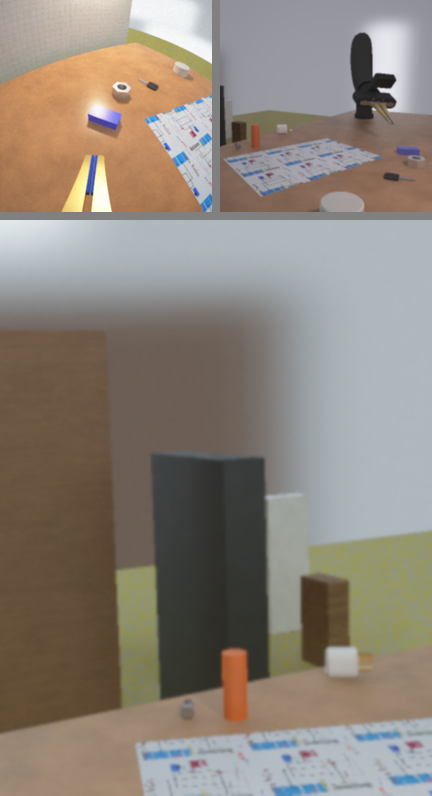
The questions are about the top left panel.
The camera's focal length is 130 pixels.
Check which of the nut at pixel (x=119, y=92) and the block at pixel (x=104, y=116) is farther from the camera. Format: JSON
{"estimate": "nut"}
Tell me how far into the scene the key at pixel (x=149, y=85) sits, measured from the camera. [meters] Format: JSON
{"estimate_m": 0.296}
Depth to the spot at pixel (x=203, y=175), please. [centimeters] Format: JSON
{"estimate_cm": 14.3}
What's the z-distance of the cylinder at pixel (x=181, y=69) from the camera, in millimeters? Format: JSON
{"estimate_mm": 348}
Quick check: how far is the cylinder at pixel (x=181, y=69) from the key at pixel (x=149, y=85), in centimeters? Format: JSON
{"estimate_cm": 15.2}
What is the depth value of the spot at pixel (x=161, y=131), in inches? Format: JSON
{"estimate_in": 8.1}
